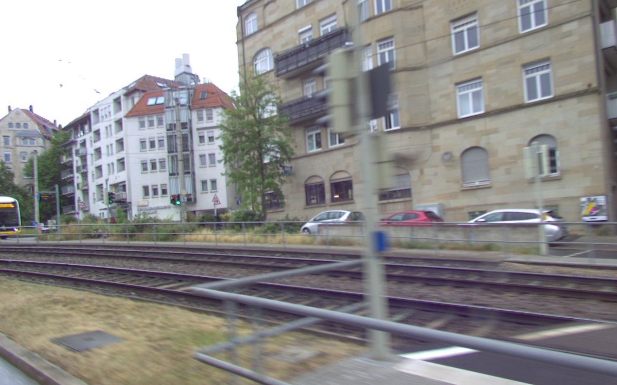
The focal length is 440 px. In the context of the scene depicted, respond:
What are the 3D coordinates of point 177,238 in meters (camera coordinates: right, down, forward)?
(-6.75, 2.36, 23.22)

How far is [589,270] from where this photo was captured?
920cm

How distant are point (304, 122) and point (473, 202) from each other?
13375mm

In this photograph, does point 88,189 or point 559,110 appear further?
point 88,189

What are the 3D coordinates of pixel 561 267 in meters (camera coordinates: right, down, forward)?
(5.72, 1.64, 9.63)

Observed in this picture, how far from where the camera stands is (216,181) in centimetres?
5637

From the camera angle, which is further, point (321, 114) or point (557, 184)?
point (557, 184)

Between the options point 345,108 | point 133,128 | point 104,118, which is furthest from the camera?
point 104,118

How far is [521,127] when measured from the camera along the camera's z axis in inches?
824

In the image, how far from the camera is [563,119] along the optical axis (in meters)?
19.7

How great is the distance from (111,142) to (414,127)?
5513 centimetres

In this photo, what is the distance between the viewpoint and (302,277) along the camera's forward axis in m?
10.7

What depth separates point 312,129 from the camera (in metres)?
30.8

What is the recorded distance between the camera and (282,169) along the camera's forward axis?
3267 cm

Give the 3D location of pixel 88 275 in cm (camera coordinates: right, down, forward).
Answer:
(-641, 236, 1320)

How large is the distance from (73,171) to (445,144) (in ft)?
240

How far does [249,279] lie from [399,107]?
7405mm

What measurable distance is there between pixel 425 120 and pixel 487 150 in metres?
3.95

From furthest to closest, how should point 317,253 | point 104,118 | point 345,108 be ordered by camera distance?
point 104,118
point 317,253
point 345,108

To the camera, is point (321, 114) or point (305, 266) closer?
point (321, 114)

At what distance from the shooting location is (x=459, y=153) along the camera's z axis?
76.0 ft

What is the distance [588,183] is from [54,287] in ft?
66.2

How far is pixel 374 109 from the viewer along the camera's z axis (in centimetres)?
438
